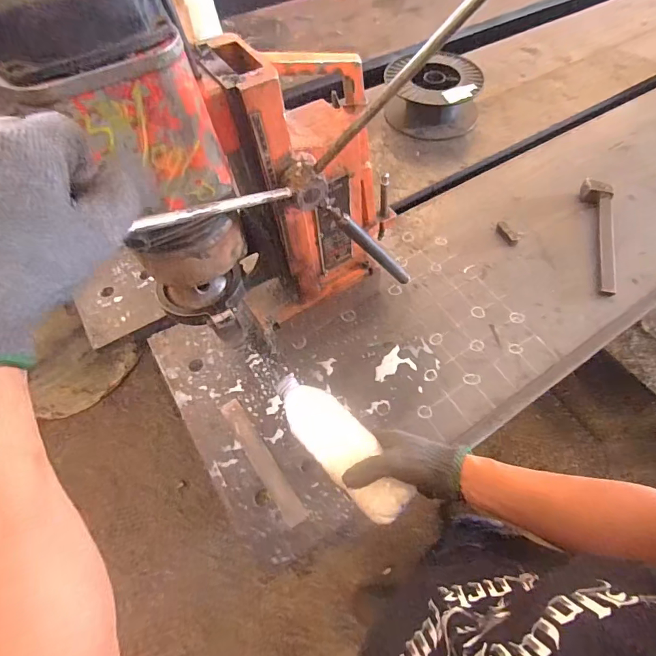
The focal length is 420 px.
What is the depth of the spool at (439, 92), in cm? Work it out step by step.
Edges: (384, 82), (484, 82)
Physical size parallel to the image plane ≈ 27.4 cm
Size in pixels = 484 - 384 = 100 px
Distance = focal length × physical size / size in pixels = 420 × 27.4 / 100 = 115.1 cm
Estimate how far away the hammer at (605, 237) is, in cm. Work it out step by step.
Edges: (597, 180), (600, 296)
Physical size parallel to the image plane ≈ 25.4 cm
Size in pixels = √((600 - 597)² + (296 - 180)²) = 116 px
Distance = focal length × physical size / size in pixels = 420 × 25.4 / 116 = 92.0 cm
